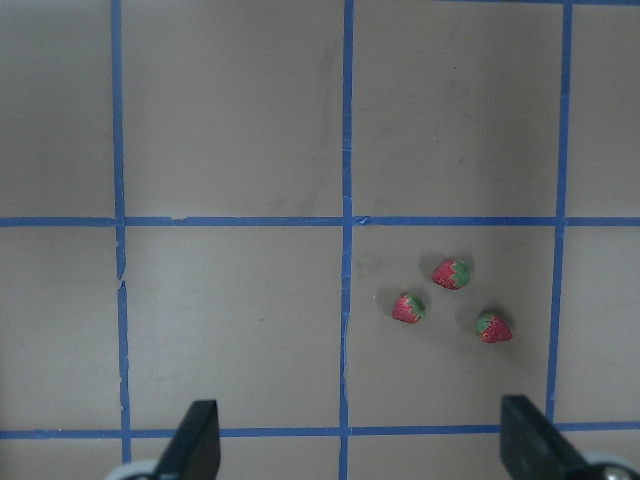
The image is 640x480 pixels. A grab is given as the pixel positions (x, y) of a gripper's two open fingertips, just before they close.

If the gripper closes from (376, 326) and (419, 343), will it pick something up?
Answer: No

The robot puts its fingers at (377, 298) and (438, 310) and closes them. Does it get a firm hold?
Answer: Yes

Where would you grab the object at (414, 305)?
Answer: [[388, 325], [424, 290]]

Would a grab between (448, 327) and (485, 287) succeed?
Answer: No

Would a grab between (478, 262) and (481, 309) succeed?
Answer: No

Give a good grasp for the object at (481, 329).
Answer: [[487, 302], [491, 346]]

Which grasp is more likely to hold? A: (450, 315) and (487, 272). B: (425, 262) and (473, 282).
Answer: B

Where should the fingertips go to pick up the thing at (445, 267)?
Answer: [[438, 294], [460, 250]]

